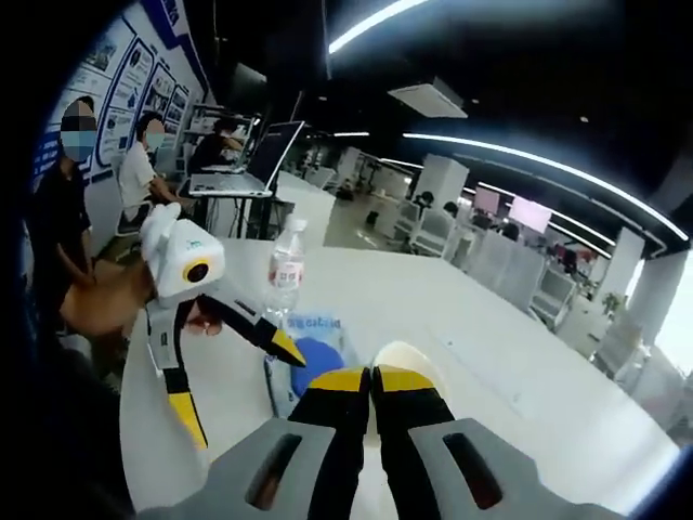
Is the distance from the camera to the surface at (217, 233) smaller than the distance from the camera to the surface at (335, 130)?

yes

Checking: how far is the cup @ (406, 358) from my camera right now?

14.5 centimetres

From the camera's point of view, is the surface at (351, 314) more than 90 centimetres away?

no

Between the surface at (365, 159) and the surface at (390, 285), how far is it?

508.9 centimetres

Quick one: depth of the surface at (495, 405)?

30.6 centimetres

